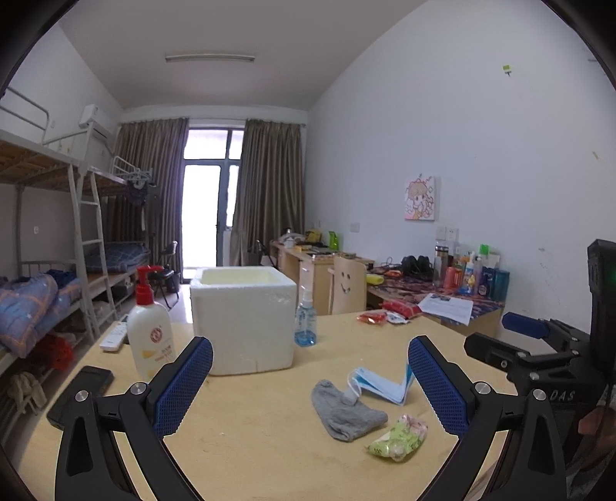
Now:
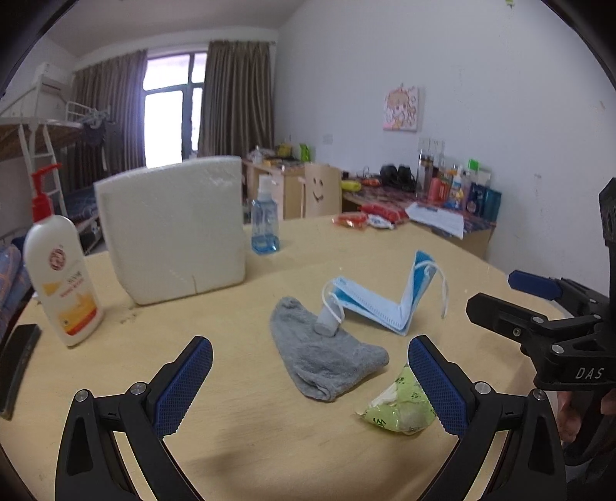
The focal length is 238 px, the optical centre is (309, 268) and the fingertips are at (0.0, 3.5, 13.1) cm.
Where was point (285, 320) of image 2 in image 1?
[322, 394]
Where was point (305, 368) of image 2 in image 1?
[335, 421]
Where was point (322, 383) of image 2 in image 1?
[345, 430]
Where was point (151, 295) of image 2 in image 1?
[223, 369]
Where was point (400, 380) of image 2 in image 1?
[393, 429]
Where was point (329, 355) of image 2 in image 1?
[350, 415]
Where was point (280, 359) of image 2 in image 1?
[318, 417]
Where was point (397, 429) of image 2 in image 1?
[388, 455]
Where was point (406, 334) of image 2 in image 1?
[403, 404]
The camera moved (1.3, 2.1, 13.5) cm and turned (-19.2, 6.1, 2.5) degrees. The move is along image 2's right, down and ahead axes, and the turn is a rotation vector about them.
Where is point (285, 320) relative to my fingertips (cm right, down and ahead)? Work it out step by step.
Same point in image 1: (322, 394)
Lens distortion: too large to triangulate
Depth by eye ≈ 23.9 cm
Right of the camera = (x - centre x) × depth / focal length = (285 - 309) × 23.9 / 238 = -2.4 cm
Down from the camera = (y - centre y) × depth / focal length = (320 - 268) × 23.9 / 238 = 5.2 cm
Offset = (right, down, depth) - fingertips = (-2.4, 5.2, 23.9) - (0.0, 3.5, 13.1) = (-2.4, 1.7, 10.8) cm
Is that point where the fingertips would close? no
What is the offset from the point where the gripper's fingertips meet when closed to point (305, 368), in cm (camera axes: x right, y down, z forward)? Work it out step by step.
Same point in image 1: (335, 421)
Lens distortion: too large to triangulate
Depth by eye ≈ 17.8 cm
Right of the camera ≈ -0.3 cm
Down from the camera ≈ 8.0 cm
Offset = (right, down, depth) - fingertips = (-0.3, 8.0, 17.8) - (0.0, 3.5, 13.1) = (-0.3, 4.5, 4.7) cm
Is that point where the fingertips would close? no
